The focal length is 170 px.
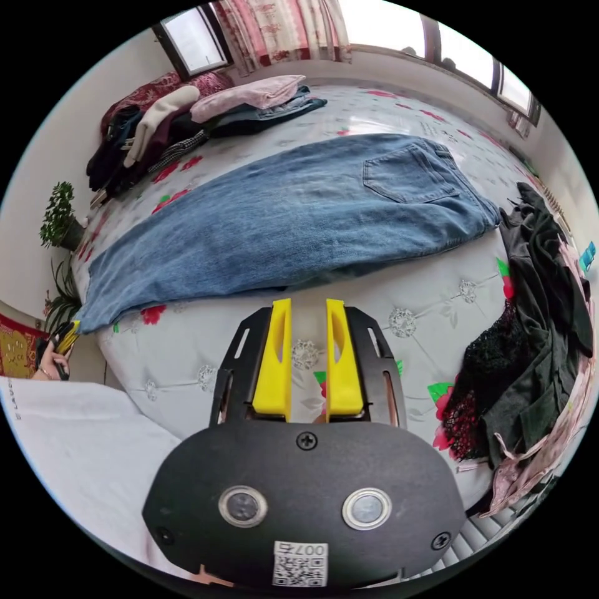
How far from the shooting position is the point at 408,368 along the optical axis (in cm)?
16.1

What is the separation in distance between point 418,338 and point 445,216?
0.549ft

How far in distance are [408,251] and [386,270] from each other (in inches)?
1.37

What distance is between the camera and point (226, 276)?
205 mm

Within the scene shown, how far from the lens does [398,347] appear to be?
0.169 meters

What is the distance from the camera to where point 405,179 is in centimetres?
20.4

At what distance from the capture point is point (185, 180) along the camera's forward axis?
338 mm

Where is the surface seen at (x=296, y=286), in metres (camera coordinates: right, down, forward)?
(-0.003, -0.023, 0.202)

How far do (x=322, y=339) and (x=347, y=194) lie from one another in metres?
0.196

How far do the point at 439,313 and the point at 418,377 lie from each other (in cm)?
7.9

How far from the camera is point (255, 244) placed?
201 millimetres

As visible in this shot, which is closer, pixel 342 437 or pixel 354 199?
pixel 342 437

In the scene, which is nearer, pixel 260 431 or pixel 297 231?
pixel 260 431

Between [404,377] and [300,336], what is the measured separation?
0.403 ft

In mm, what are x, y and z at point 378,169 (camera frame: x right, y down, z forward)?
(127, -218, 215)

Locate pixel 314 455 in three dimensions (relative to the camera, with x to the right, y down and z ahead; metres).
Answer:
(0.004, 0.043, 0.040)

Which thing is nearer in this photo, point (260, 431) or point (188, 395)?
point (260, 431)

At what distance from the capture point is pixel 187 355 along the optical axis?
19.5 cm

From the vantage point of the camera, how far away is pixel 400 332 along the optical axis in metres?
0.173

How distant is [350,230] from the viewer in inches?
7.36

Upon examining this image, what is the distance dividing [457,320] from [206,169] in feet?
1.950
